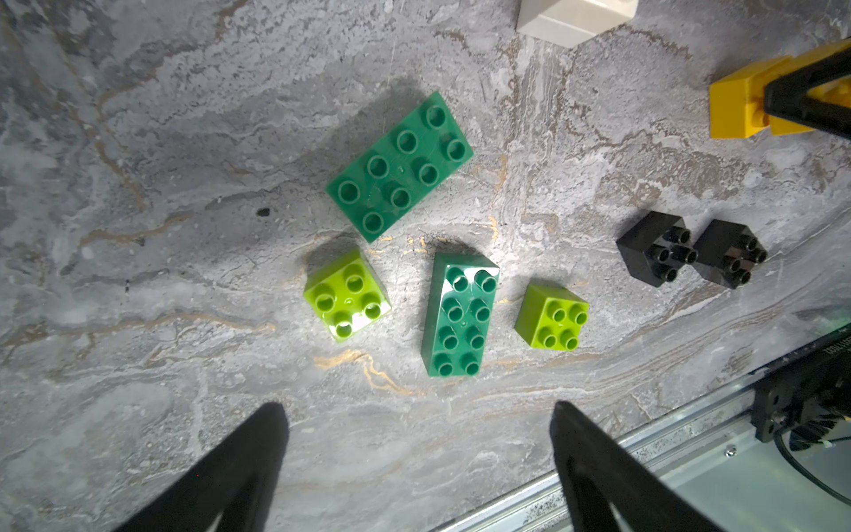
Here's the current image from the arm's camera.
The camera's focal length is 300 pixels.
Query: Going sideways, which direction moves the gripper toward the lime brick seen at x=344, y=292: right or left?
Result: left
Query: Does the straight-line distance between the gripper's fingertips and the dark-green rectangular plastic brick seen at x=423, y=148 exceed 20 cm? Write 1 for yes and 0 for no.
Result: 0
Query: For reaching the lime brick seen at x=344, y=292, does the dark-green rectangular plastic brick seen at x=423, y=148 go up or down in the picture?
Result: down
